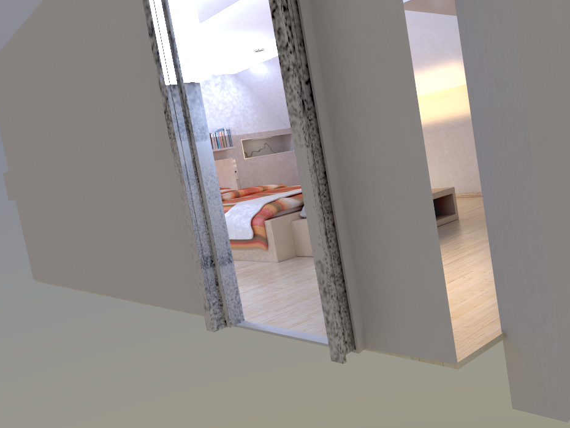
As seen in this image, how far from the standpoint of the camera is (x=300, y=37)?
216 centimetres

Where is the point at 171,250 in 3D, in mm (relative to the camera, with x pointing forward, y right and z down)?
(3447, -719, 232)

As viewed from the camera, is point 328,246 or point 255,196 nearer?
point 328,246

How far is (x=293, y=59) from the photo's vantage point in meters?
2.05

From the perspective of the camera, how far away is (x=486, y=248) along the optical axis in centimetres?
371

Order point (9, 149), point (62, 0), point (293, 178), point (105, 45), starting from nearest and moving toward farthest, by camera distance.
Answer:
point (105, 45)
point (62, 0)
point (9, 149)
point (293, 178)

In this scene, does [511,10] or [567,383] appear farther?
[567,383]

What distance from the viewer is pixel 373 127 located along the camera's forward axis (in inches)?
80.0

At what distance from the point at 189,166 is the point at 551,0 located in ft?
5.86

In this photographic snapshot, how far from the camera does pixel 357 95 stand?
6.76 ft

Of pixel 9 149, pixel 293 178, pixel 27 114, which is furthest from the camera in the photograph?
pixel 293 178

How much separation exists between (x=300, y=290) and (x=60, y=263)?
289 centimetres

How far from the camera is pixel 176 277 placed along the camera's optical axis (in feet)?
11.4

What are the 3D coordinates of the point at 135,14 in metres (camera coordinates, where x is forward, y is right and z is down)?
(3.21, -0.89, -1.18)

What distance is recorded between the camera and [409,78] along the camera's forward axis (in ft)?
6.15

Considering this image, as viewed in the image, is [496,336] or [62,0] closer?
[496,336]

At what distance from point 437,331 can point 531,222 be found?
0.53 m

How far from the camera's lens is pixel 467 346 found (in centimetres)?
210

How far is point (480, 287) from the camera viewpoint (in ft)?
9.32

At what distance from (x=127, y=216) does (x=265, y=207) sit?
1.26m

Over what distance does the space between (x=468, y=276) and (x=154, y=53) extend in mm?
2104

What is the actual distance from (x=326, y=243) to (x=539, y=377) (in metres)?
0.97

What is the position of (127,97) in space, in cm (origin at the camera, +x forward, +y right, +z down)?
(350, -102, -75)
